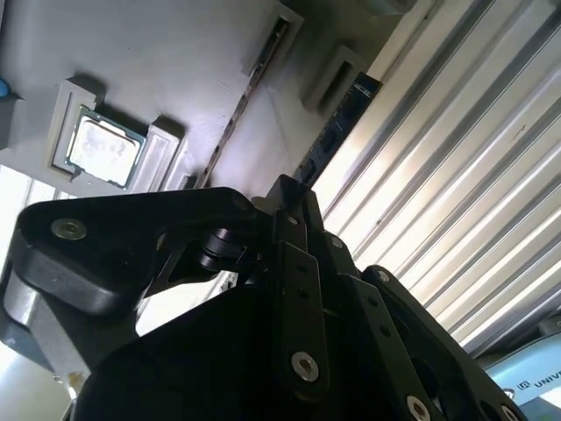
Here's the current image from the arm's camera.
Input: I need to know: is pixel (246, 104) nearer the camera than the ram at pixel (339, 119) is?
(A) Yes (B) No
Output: (B)
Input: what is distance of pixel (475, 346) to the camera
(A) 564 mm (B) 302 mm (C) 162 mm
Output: (B)
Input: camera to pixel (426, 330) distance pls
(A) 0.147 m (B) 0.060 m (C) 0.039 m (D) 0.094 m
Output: (D)
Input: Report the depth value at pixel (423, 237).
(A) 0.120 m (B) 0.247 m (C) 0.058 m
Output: (B)
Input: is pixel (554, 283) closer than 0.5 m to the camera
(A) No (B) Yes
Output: (B)
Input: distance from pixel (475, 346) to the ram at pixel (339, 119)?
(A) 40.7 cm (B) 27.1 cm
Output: (B)
